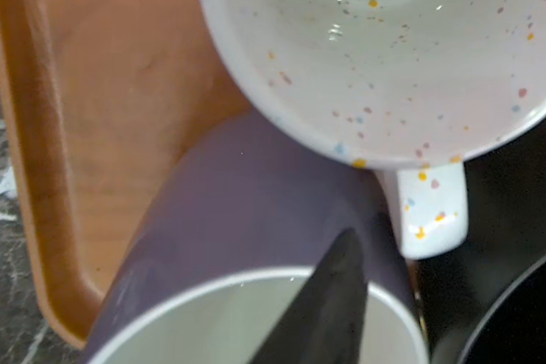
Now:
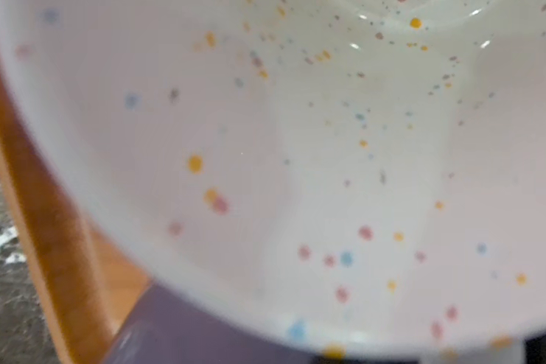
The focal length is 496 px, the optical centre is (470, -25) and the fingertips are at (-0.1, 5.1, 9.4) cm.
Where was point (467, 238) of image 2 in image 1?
[430, 113]
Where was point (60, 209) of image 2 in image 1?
[51, 163]
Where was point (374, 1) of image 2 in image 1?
out of view
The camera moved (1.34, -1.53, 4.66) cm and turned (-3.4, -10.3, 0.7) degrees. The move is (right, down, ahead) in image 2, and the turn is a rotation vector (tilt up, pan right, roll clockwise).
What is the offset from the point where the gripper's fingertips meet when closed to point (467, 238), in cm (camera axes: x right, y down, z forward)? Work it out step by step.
In image 1: (430, 113)
Lens distortion: small
Without the rotation = (430, 113) rotated by (3.4, 10.3, -0.7) degrees = (521, 82)
Shift in y = 82 − 238 = -156 px
Pixels from centre = 82 − (-25) = 107 px
Depth = (focal length × move down − pixels from centre × move ahead) ÷ shift = (496 × (-1.53) − 107 × 4.66) ÷ (-156) = (-758.88 − 498.62) ÷ (-156) = -1257.5 ÷ (-156) = 8.1 cm
Right of the camera ≈ 0.0 cm
Down from the camera ≈ 4.0 cm
Offset = (right, down, depth) − fingertips = (0.0, 4.0, 8.1) − (-0.1, 5.1, 9.4) = (0.1, -1.1, -1.3) cm
Between the fingers? maybe
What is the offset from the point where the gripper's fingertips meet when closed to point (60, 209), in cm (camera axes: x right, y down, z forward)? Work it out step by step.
In image 1: (51, 163)
Lens distortion: small
Without the rotation = (51, 163) rotated by (3.4, 10.3, -0.7) degrees = (193, 114)
Shift in x = 193 − 60 = 133 px
Pixels from centre = 193 − 470 = -277 px
Depth = (focal length × move right − pixels from centre × move ahead) ÷ shift = (496 × 1.34 − (-277) × 4.66) ÷ 133 = (664.64 − (-1290.82)) ÷ 133 = 1955.46 ÷ 133 = 14.7 cm
Right of the camera ≈ -12.1 cm
Down from the camera ≈ 6.5 cm
Offset = (right, down, depth) − fingertips = (-12.1, 6.5, 14.7) − (-0.1, 5.1, 9.4) = (-12.0, 1.4, 5.3) cm
Between the fingers? no
